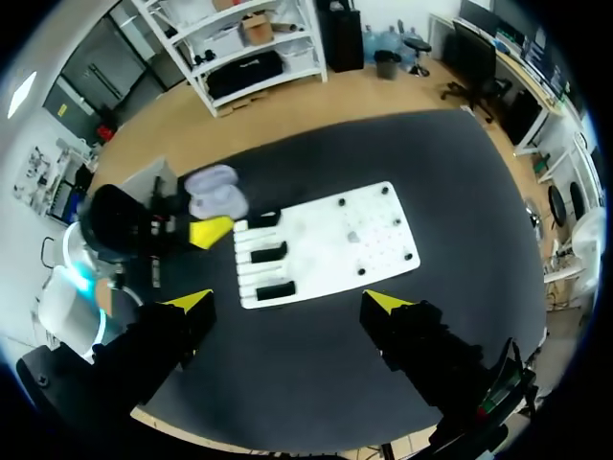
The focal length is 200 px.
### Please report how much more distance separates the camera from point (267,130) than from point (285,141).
approximately 1.06 meters

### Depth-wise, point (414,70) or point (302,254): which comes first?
point (302,254)

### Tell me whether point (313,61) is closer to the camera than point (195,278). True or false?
false

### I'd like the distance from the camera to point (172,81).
approximately 2.41 meters

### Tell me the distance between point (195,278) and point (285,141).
approximately 0.35 meters

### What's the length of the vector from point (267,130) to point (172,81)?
approximately 2.75 meters

